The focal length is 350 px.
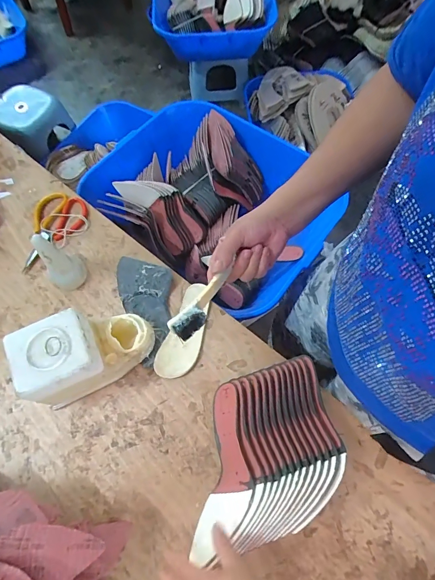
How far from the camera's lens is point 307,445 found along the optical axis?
511 mm

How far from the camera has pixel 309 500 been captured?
468 millimetres

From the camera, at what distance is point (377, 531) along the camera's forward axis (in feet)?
1.701

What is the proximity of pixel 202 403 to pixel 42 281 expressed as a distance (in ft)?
1.292

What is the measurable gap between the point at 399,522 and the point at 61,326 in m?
0.588

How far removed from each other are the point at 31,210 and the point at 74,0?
173.8 centimetres

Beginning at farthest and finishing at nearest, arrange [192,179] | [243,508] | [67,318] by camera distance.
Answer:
1. [192,179]
2. [67,318]
3. [243,508]

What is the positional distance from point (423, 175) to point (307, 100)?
150.2cm

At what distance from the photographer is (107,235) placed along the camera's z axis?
0.727 m

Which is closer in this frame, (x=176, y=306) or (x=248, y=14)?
(x=176, y=306)

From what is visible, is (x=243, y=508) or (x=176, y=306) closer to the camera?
(x=243, y=508)

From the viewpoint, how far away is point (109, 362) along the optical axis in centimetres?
57.5

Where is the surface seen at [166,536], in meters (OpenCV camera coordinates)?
(-0.076, 0.366, 0.518)

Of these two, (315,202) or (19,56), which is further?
(19,56)

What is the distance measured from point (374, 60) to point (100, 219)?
69.66 inches

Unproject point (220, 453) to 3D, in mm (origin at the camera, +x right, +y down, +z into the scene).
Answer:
(5, 258, 551)

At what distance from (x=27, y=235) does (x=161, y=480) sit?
55.1cm

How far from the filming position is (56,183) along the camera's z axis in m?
0.775

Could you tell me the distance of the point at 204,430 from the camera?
1.895 ft

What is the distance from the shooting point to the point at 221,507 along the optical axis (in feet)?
1.654

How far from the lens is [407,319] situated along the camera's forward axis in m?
0.251

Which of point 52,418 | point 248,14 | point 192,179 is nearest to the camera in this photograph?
point 52,418

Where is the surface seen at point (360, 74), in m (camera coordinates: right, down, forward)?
(0.732, -1.103, 1.784)
